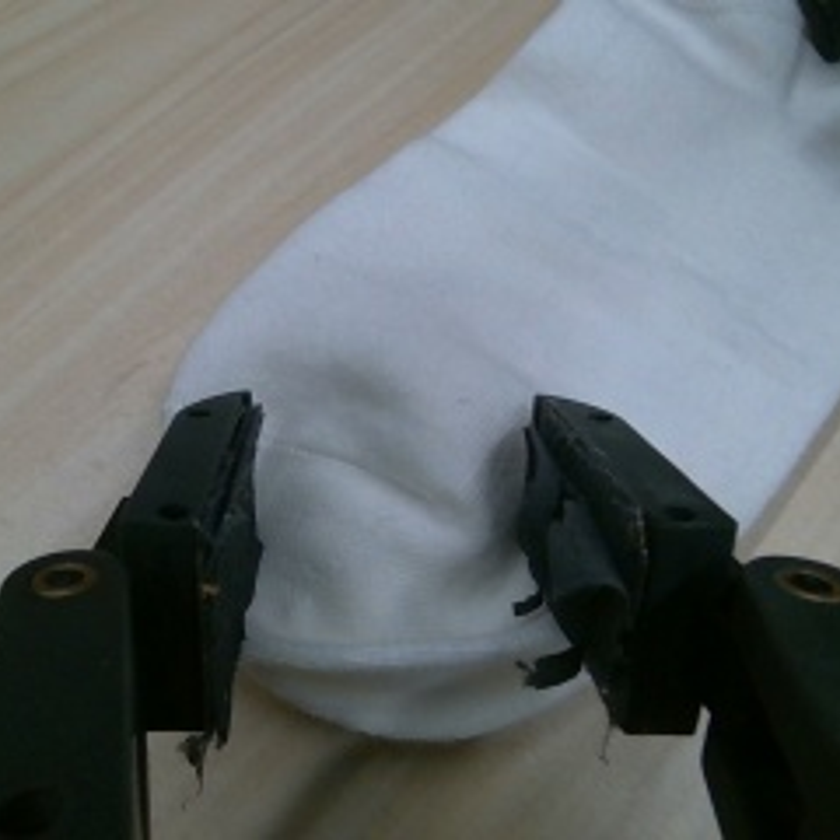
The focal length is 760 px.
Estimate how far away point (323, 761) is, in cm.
10.0
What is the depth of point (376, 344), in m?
0.105
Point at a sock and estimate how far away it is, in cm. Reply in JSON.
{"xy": [642, 246], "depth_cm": 12.9}
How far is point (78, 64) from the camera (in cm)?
16.1
